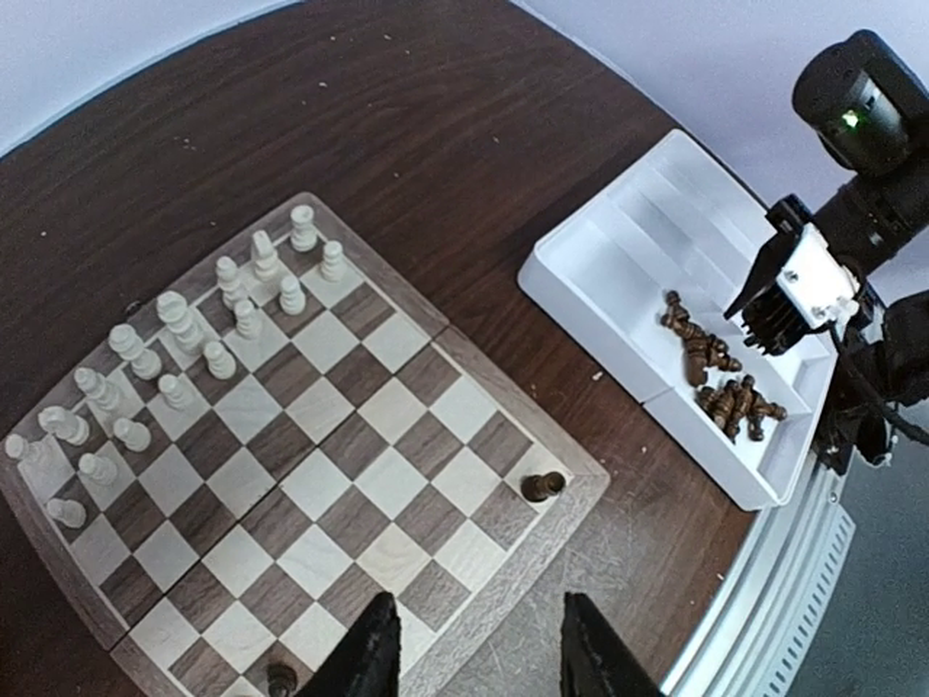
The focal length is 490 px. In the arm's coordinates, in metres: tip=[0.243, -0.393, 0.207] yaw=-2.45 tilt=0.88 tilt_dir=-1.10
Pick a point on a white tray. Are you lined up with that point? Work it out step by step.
White tray: at (675, 224)
Going straight down, the gripper lands at: (397, 585)
Gap right in the image ≈ 0.237 m
Gap up in the image ≈ 0.309 m
Image right, in the arm's axes = (cos(yaw), sin(yaw)) = (cos(-2.45), sin(-2.45)) = (-0.770, -0.638)
Image up, in the arm's axes = (-sin(yaw), cos(yaw)) = (0.638, -0.770)
Move = gap right * image right + gap up * image up = 0.237 * (-0.770, -0.638) + 0.309 * (0.638, -0.770) = (0.015, -0.389) m
Target = tip + move = (0.243, -0.393) + (0.015, -0.389) = (0.258, -0.782) m
Distance to move = sqrt(0.015^2 + (-0.389)^2) = 0.389 m
Lined up (within 0.02 m)? 0.389 >= 0.02, so no
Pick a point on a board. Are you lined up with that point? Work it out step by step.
Board: at (353, 468)
Going straight down, the gripper lands at: (397, 585)
Gap right in the image ≈ -0.030 m
Gap up in the image ≈ 0.064 m
Image right, in the arm's axes = (cos(yaw), sin(yaw)) = (cos(-2.45), sin(-2.45)) = (-0.770, -0.638)
Image up, in the arm's axes = (-sin(yaw), cos(yaw)) = (0.638, -0.770)
Move = gap right * image right + gap up * image up = -0.030 * (-0.770, -0.638) + 0.064 * (0.638, -0.770) = (0.064, -0.030) m
Target = tip + move = (0.243, -0.393) + (0.064, -0.030) = (0.307, -0.423) m
Distance to move = sqrt(0.064^2 + (-0.030)^2) = 0.071 m
Lined up (within 0.02 m)? 0.071 >= 0.02, so no
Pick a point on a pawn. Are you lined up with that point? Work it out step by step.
Pawn: at (292, 298)
Going straight down, the gripper lands at: (397, 585)
Gap right in the image ≈ -0.077 m
Gap up in the image ≈ 0.157 m
Image right, in the arm's axes = (cos(yaw), sin(yaw)) = (cos(-2.45), sin(-2.45)) = (-0.770, -0.638)
Image up, in the arm's axes = (-sin(yaw), cos(yaw)) = (0.638, -0.770)
Move = gap right * image right + gap up * image up = -0.077 * (-0.770, -0.638) + 0.157 * (0.638, -0.770) = (0.159, -0.072) m
Target = tip + move = (0.243, -0.393) + (0.159, -0.072) = (0.402, -0.465) m
Distance to move = sqrt(0.159^2 + (-0.072)^2) = 0.175 m
Lined up (within 0.02 m)? 0.175 >= 0.02, so no
